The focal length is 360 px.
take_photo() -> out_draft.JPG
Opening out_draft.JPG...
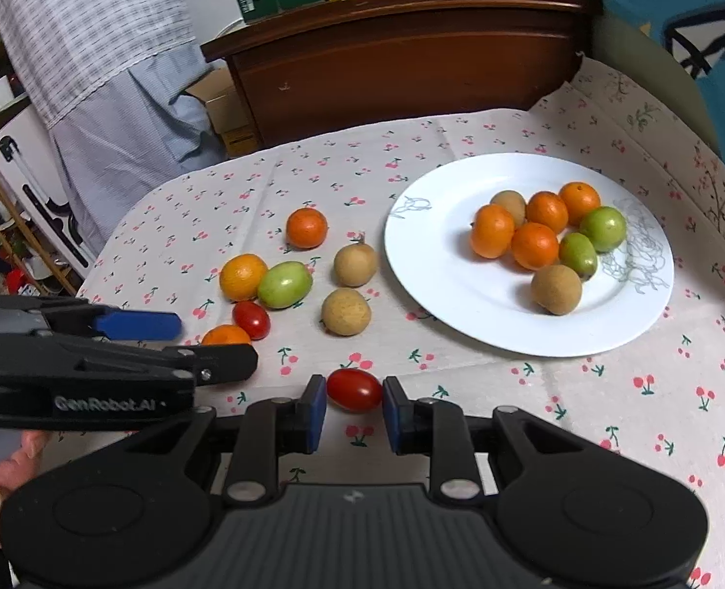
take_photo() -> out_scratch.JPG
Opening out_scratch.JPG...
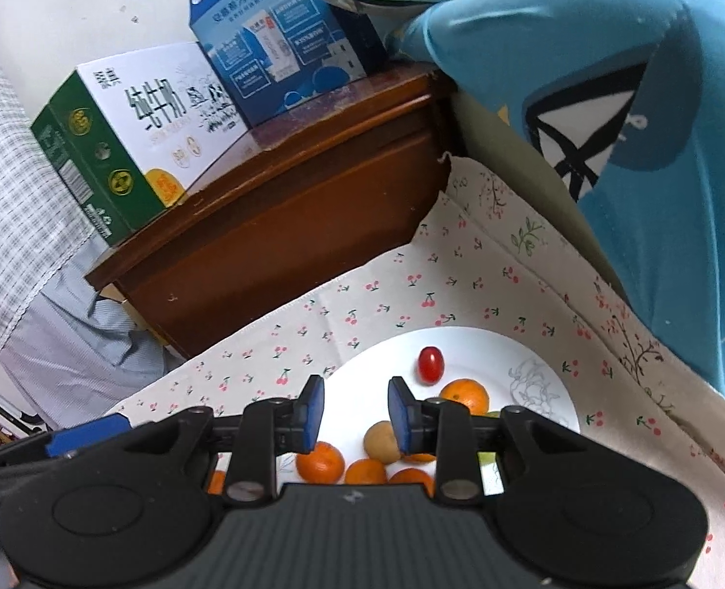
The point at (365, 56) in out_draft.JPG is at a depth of 37 cm.
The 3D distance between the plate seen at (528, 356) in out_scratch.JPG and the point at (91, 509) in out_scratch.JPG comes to 25 cm.
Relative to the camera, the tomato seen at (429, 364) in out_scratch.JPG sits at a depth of 26 cm.
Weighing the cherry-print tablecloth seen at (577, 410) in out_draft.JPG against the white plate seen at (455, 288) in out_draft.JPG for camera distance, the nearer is the cherry-print tablecloth.
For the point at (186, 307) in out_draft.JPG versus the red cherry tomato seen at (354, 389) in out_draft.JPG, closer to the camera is the red cherry tomato seen at (354, 389) in out_draft.JPG.
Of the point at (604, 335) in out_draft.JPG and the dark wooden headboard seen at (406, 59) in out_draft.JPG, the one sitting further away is the dark wooden headboard seen at (406, 59) in out_draft.JPG.
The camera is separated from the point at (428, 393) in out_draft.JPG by 17 cm.
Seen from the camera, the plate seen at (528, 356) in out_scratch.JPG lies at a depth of 23 cm.
